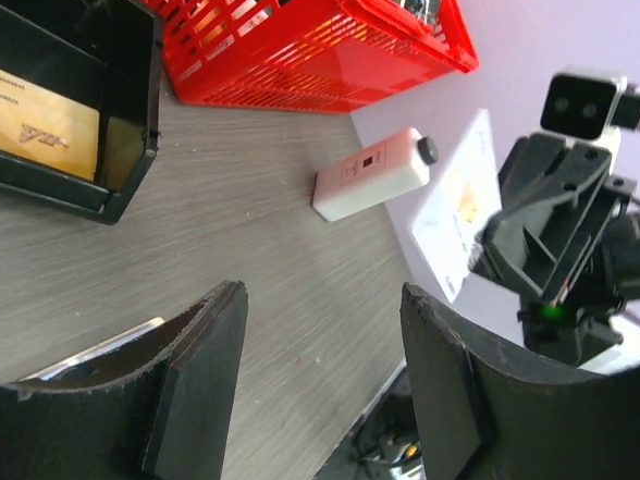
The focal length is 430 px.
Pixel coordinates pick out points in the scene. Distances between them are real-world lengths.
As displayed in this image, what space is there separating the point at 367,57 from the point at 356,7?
0.157 meters

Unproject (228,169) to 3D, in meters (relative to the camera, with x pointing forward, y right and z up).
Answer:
(0.491, -0.105, 0.081)

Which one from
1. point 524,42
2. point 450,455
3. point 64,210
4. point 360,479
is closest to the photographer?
point 450,455

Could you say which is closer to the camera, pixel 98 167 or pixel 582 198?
pixel 582 198

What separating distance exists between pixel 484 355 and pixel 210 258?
377 millimetres

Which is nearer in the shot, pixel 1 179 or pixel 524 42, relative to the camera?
pixel 1 179

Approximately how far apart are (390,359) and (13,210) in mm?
519

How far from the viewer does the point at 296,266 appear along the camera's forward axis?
53.6 cm

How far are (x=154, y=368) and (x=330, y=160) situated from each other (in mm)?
634

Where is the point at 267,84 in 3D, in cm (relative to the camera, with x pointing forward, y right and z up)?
(47.1, -5.8, 17.1)

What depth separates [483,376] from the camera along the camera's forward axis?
0.234 feet

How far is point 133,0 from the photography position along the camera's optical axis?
1.124ft

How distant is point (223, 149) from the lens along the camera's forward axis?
0.494 meters

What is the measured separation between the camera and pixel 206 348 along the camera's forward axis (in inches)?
3.91

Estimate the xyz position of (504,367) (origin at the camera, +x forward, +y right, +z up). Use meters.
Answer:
(0.073, 0.032, -0.022)

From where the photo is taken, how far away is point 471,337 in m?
0.091

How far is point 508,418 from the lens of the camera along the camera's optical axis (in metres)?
0.061

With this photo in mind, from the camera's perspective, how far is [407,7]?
1.948ft

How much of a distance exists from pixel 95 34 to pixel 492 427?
41.8 cm

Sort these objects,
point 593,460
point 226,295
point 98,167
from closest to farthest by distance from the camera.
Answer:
1. point 593,460
2. point 226,295
3. point 98,167

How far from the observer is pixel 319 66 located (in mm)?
462

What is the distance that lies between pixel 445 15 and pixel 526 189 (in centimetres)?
52.3

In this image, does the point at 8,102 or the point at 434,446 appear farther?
the point at 8,102
